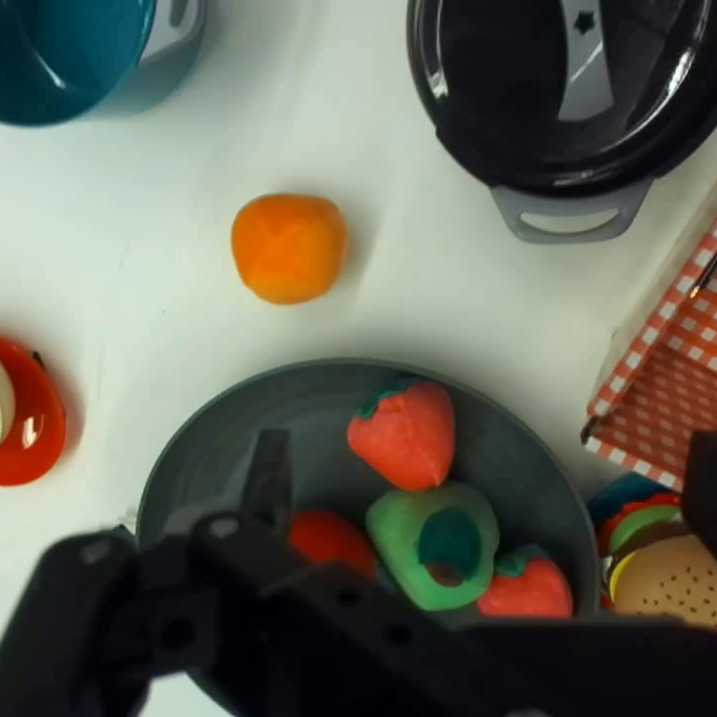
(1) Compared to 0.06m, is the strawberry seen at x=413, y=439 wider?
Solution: no
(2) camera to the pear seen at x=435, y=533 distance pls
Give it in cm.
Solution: 33.4
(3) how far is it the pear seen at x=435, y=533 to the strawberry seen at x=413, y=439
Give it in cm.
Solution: 4.4
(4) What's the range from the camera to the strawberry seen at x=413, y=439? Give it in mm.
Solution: 347
